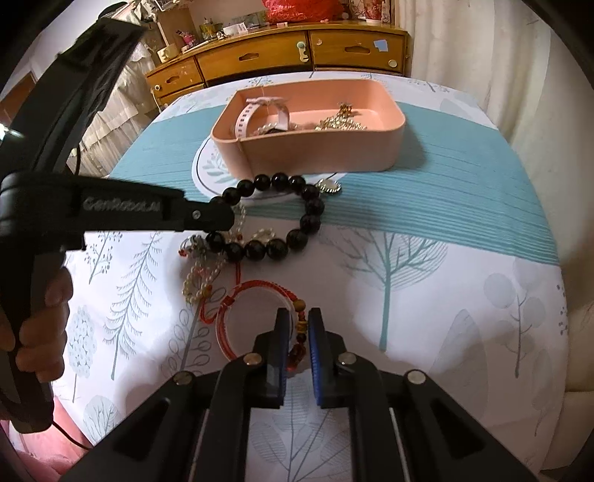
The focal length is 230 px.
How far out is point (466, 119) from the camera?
22.0 centimetres

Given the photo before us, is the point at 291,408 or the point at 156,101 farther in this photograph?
the point at 156,101

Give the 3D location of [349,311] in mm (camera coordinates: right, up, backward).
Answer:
(33, -36, -138)

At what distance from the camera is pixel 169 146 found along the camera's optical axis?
0.277 meters

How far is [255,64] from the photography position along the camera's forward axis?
2.127 feet

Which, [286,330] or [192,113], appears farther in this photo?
[192,113]

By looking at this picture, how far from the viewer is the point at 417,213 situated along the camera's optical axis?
16.2 centimetres

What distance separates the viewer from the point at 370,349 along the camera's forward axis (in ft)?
0.411

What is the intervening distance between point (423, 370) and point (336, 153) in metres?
0.173

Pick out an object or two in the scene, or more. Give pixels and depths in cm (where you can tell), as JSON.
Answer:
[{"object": "wooden dresser", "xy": [282, 55]}, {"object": "tree-patterned tablecloth", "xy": [426, 266], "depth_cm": 14.3}]

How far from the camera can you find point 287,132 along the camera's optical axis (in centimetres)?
15.7

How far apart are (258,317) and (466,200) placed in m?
0.202

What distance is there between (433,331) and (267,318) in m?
0.110

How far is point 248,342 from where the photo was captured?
0.138 meters

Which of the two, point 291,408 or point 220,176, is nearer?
point 291,408

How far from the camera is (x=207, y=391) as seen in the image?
0.198 feet

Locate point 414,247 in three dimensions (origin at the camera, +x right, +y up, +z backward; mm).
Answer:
(85, 5, -150)

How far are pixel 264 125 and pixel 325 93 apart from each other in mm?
86
